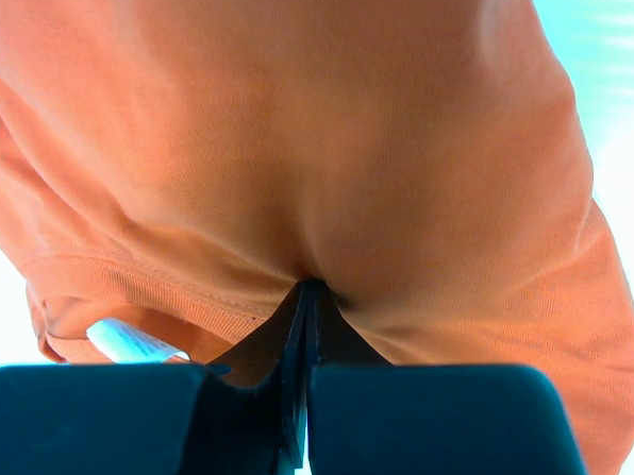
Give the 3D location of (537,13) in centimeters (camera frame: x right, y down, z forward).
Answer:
(4.7, -4.8, 8.8)

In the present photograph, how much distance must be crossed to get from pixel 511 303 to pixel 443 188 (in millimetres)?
41

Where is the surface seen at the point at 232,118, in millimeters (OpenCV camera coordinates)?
(-23, -32, 113)

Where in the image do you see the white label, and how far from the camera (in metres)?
[134,343], 0.171 metres

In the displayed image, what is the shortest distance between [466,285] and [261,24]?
0.09 metres

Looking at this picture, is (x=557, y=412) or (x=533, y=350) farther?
(x=533, y=350)

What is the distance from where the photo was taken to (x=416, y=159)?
105mm

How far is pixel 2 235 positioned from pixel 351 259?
6.19 inches

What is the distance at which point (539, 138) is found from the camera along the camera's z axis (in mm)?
97

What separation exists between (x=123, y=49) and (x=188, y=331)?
4.18 inches

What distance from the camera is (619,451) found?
14.1 centimetres

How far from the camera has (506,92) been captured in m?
0.09

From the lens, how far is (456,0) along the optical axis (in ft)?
0.28

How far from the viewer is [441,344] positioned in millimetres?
134

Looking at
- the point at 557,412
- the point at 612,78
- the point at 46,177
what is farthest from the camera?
the point at 46,177

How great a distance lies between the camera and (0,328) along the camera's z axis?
12.92 inches

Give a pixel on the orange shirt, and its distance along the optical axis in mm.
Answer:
(335, 136), 107 mm

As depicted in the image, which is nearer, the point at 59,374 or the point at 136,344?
the point at 59,374

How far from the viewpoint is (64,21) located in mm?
121
